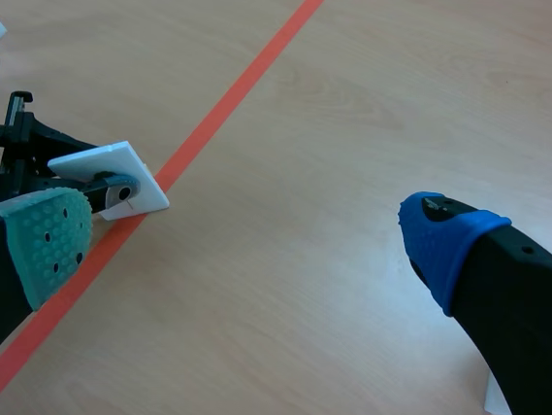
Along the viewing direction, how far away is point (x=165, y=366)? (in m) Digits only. 0.284
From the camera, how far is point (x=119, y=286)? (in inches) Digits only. 12.3
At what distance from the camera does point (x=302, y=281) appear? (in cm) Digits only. 30.6
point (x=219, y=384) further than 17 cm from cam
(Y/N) Y
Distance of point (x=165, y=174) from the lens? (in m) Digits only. 0.356
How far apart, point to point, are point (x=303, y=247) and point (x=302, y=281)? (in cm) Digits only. 2.9
